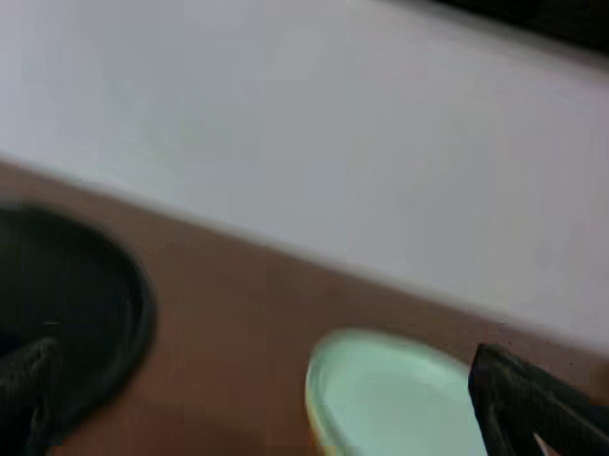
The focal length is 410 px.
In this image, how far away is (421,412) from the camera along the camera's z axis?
1.341 feet

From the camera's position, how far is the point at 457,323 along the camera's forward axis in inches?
24.71

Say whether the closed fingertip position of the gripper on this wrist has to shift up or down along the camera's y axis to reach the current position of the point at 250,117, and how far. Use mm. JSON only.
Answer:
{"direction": "up", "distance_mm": 187}

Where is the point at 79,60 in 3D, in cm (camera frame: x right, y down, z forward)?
(-31.0, -23.2, 53.3)

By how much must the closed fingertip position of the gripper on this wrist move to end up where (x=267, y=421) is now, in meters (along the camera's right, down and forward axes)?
(-0.021, 0.127, 0.247)

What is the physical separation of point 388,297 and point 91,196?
1.547ft

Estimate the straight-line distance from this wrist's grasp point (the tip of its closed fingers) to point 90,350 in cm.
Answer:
30.3

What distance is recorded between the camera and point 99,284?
1.365ft

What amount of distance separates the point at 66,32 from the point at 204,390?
0.500 m

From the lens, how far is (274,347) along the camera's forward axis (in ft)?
1.411

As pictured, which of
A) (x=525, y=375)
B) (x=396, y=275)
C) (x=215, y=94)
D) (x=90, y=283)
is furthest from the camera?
(x=396, y=275)

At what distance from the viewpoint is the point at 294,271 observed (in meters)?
0.602

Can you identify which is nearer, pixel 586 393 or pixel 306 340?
pixel 306 340

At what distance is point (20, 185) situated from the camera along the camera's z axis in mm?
543

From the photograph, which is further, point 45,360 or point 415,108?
point 415,108

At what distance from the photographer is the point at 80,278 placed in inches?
16.29

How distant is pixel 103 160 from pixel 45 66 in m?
0.148

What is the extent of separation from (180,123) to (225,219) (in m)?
0.155

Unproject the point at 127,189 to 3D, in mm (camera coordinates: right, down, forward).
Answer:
(-268, -59, 599)

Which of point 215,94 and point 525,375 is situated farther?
point 215,94

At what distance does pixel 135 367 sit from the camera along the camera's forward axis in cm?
33.3

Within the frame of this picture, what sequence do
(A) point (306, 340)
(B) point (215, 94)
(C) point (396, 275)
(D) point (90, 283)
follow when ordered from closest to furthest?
1. (D) point (90, 283)
2. (A) point (306, 340)
3. (B) point (215, 94)
4. (C) point (396, 275)

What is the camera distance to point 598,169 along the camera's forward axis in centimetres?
59.3

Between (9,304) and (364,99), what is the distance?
0.472 meters

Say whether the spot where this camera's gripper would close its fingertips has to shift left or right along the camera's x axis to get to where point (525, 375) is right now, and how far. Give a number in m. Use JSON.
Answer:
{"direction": "right", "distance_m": 0.052}

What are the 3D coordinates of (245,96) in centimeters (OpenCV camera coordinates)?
(-8.1, -17.8, 55.3)

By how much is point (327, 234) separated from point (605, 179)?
0.380m
